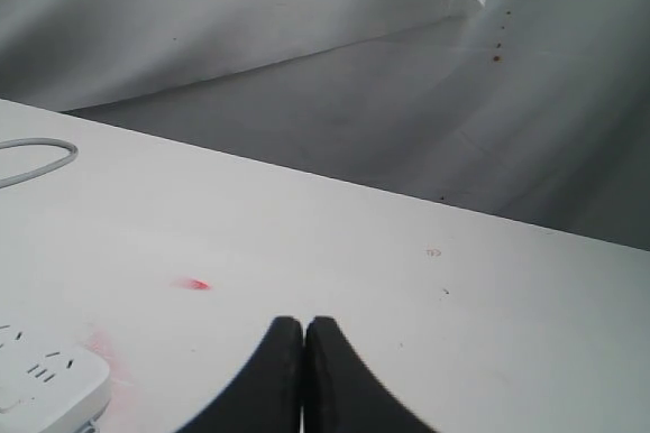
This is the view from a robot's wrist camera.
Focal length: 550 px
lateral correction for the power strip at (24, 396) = left
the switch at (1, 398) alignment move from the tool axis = 145 mm left and 100 mm down
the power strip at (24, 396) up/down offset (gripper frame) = 101 mm down
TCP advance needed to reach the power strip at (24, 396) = 133 mm
